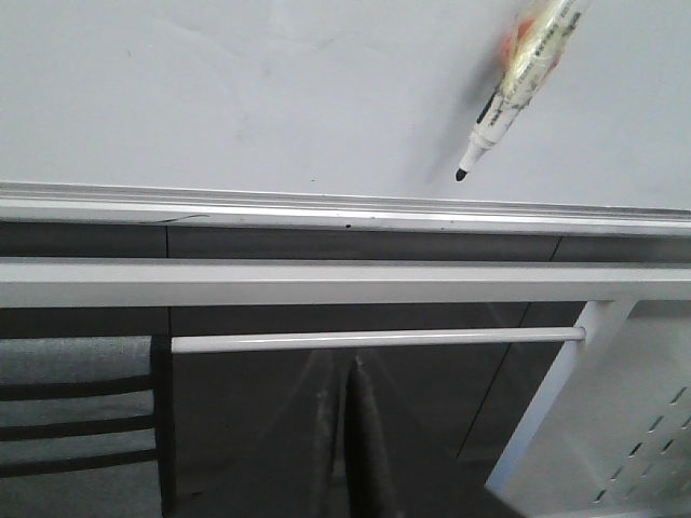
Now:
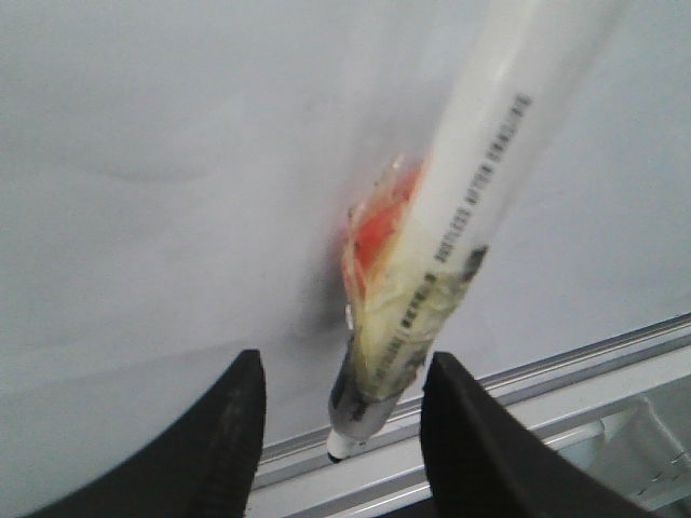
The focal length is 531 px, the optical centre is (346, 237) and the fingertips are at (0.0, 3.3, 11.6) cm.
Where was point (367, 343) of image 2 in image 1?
[512, 75]
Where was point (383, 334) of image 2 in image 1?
[524, 62]
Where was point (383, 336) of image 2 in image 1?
[524, 64]
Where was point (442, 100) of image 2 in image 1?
out of view
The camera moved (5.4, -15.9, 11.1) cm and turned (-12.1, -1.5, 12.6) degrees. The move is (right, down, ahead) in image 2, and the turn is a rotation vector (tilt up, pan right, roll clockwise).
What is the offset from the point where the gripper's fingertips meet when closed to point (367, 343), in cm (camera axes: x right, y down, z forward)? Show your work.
Match in image 1: (512, 75)
Lens distortion: small
With the camera's turn undone = (512, 75) rotated by (12.1, 1.5, -12.6) degrees = (488, -99)
Disparity in y = -99 - 343 = -442 px
Pixels from centre = -99 - 237 = -336 px
Depth = (focal length * move down - pixels from centre * move ahead) / disparity = (531 * (-15.9) - (-336) * 11.1) / (-442) = (-8442.9 - (-3729.6)) / (-442) = -4713.3 / (-442) = 10.7 cm
Right of the camera = (x - centre x) * depth / focal length = (367 - 346) * 10.7 / 531 = 0.4 cm
Down from the camera = (y - centre y) * depth / focal length = (343 - 237) * 10.7 / 531 = 2.1 cm
From the fingertips = (right, down, depth) - fingertips = (0.4, 2.1, 10.7) - (0.0, 3.3, 11.6) = (0.4, -1.2, -0.9) cm
Between the fingers? maybe
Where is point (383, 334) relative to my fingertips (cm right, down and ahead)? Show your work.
Match in image 1: (524, 62)
Lens distortion: small
With the camera's turn undone = (524, 62) rotated by (12.1, 1.5, -12.6) degrees = (499, -118)
Disparity in y = -118 - 334 = -452 px
Pixels from centre = -118 - 237 = -355 px
Depth = (focal length * move down - pixels from centre * move ahead) / disparity = (531 * (-15.9) - (-355) * 11.1) / (-452) = (-8442.9 - (-3940.5)) / (-452) = -4502.4 / (-452) = 10.0 cm
Right of the camera = (x - centre x) * depth / focal length = (383 - 346) * 10.0 / 531 = 0.7 cm
Down from the camera = (y - centre y) * depth / focal length = (334 - 237) * 10.0 / 531 = 1.8 cm
From the fingertips = (right, down, depth) - fingertips = (0.7, 1.8, 10.0) - (0.0, 3.3, 11.6) = (0.7, -1.5, -1.6) cm
Between the fingers? no
